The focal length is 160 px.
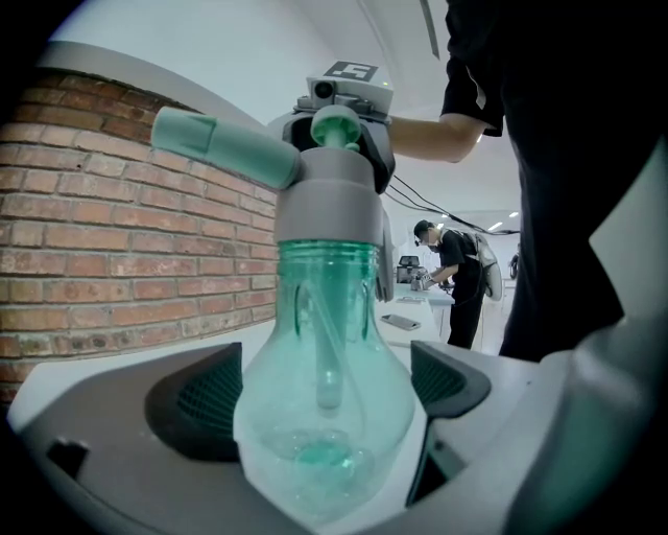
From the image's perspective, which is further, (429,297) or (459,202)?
(459,202)

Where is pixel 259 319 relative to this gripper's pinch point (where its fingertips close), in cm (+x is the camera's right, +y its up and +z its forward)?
(-28.8, -14.3, 45.0)

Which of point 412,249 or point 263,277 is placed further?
point 412,249

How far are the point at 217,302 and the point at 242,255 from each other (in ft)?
0.589

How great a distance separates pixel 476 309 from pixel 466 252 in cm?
57.4

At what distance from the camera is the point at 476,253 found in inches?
46.11

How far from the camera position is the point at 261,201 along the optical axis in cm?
57.2

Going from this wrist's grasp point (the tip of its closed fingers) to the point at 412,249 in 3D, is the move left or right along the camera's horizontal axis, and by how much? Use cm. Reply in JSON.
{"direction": "right", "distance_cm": 181.1}

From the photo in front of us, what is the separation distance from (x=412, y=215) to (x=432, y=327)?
3.322m

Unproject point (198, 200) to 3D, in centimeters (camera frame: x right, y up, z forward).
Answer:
(-39.7, 20.4, 36.6)

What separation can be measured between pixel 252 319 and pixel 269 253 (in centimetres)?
26.7

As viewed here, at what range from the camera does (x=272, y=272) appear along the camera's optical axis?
2.063 ft

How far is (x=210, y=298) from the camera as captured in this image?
0.405 meters

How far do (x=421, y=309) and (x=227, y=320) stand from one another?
2.861 feet

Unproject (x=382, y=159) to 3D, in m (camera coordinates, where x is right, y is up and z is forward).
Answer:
(0.035, 0.075, 0.093)

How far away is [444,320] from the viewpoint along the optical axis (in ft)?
3.568

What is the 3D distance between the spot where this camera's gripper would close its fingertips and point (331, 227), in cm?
8.2

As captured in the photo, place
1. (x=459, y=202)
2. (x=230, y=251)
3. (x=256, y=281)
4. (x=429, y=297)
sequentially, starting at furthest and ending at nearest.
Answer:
1. (x=459, y=202)
2. (x=429, y=297)
3. (x=256, y=281)
4. (x=230, y=251)

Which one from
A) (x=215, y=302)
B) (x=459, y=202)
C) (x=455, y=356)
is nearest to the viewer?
(x=455, y=356)

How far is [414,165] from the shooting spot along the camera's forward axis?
8.948 feet

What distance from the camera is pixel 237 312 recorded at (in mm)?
484

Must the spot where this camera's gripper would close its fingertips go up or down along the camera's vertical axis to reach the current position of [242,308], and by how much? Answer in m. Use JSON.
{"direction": "down", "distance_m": 0.089}

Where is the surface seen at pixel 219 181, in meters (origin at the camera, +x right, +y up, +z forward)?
(-0.369, 0.287, 0.415)

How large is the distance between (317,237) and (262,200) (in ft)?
2.048

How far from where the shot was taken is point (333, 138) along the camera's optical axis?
0.085m

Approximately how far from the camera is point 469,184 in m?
2.349

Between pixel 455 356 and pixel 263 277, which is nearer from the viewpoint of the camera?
pixel 455 356
